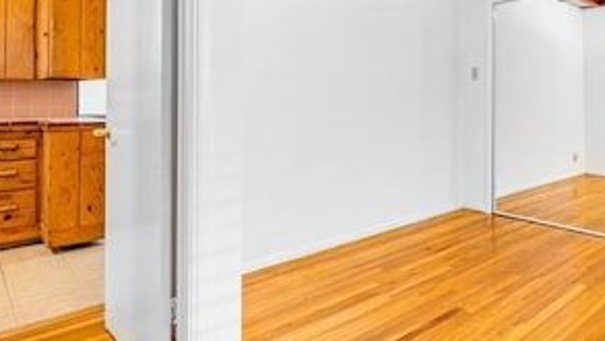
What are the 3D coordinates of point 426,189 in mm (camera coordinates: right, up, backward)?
(1213, -180, -4421)

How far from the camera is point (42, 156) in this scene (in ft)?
14.5

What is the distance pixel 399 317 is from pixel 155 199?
1.33m

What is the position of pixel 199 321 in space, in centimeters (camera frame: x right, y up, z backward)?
(-34, -56, -209)

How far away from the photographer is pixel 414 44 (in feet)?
13.6

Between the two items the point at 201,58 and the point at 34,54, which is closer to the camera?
the point at 201,58

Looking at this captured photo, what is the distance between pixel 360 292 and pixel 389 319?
400 millimetres

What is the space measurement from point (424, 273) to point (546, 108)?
3449 mm

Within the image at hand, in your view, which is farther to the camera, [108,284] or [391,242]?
[391,242]

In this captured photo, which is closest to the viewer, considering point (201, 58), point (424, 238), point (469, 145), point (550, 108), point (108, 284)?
point (201, 58)

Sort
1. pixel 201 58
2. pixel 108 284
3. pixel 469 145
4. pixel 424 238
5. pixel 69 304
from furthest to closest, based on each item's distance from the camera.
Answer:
pixel 469 145 > pixel 424 238 > pixel 69 304 > pixel 108 284 > pixel 201 58

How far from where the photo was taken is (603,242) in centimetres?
331

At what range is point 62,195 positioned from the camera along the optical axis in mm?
4279

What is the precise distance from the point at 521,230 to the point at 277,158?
213cm

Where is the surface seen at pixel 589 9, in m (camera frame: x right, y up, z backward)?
(3.85, 2.15, -5.41)

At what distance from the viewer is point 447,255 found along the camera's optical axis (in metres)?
3.41

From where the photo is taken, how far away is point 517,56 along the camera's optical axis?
486 cm

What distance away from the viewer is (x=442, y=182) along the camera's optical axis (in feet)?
14.9

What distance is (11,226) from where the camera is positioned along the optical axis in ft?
14.6

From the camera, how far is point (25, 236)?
452cm

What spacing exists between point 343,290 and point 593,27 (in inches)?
198

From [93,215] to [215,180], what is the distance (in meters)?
2.63

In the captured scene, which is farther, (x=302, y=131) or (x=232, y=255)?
(x=302, y=131)
